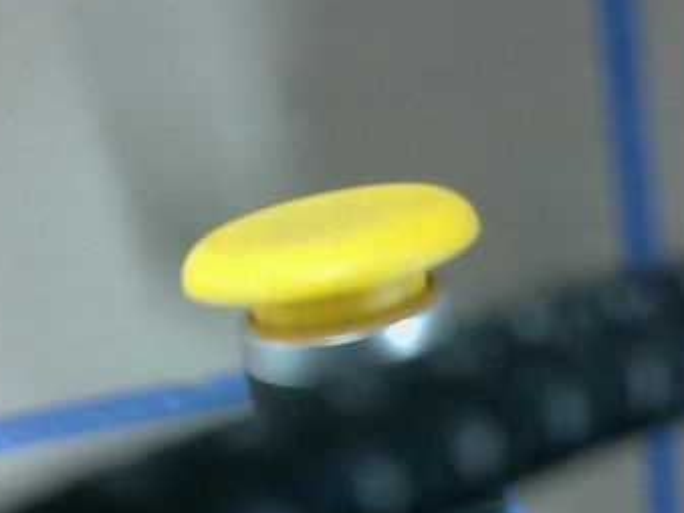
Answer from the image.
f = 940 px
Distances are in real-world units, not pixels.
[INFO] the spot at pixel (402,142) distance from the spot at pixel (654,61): 65 millimeters
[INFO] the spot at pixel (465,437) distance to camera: 151 millimeters
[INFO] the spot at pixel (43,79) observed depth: 227 millimeters
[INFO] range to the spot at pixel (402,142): 234 millimeters
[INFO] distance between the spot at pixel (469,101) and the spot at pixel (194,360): 96 millimeters
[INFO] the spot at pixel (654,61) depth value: 232 millimeters
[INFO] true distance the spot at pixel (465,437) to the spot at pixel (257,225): 50 millimeters
